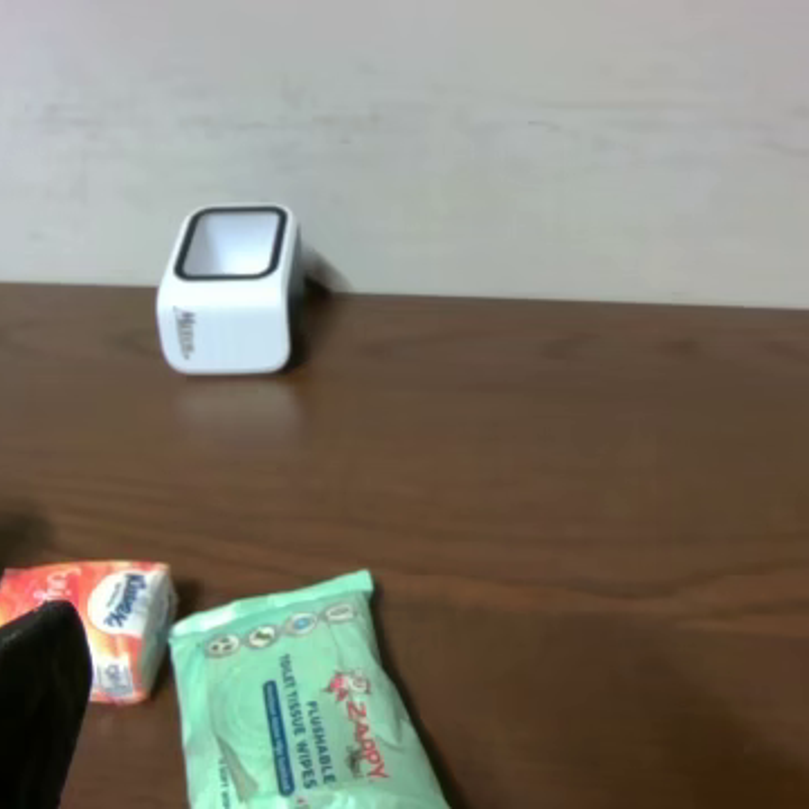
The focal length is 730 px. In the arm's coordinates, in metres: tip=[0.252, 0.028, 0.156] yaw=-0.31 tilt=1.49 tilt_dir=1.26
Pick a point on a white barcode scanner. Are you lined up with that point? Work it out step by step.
White barcode scanner: at (228, 293)
Spot straight below the gripper: below the picture
Offset right in the picture ≈ -0.151 m
Offset up in the picture ≈ 0.383 m
Picture right, in the arm's axes = (cos(yaw), sin(yaw)) = (cos(-0.31), sin(-0.31)) = (0.952, -0.305)
Picture up, in the arm's axes = (-sin(yaw), cos(yaw)) = (0.305, 0.952)
Move = offset right × picture right + offset up × picture up = -0.151 × (0.952, -0.305) + 0.383 × (0.305, 0.952) = (-0.027, 0.411) m
New position = tip + move = (0.252, 0.028) + (-0.027, 0.411) = (0.225, 0.439) m
Distance to move = √((-0.027)² + 0.411²) = 0.412 m
Lined up (within 0.02 m)? 0.412 ≥ 0.02, so no
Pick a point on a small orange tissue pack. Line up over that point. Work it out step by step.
Small orange tissue pack: at (120, 594)
Spot straight below the gripper: below the picture
Offset right in the picture ≈ -0.136 m
Offset up in the picture ≈ 0.146 m
Picture right, in the arm's axes = (cos(yaw), sin(yaw)) = (cos(-0.31), sin(-0.31)) = (0.952, -0.305)
Picture up, in the arm's axes = (-sin(yaw), cos(yaw)) = (0.305, 0.952)
Move = offset right × picture right + offset up × picture up = -0.136 × (0.952, -0.305) + 0.146 × (0.305, 0.952) = (-0.085, 0.180) m
New position = tip + move = (0.252, 0.028) + (-0.085, 0.180) = (0.167, 0.208) m
Distance to move = √((-0.085)² + 0.180²) = 0.199 m
Lined up to begin with (within 0.02 m)? 0.199 ≥ 0.02, so no
